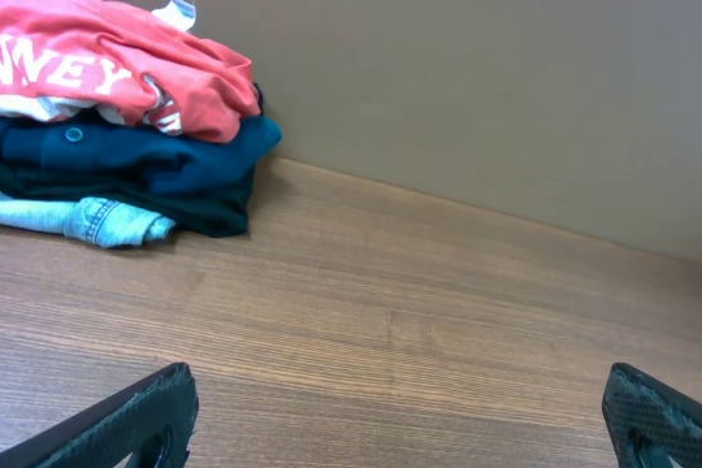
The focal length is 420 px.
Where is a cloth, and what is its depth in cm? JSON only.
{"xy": [95, 220], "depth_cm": 33.5}
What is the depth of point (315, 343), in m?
0.324
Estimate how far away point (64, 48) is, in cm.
34.2
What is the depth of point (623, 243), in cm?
71.4
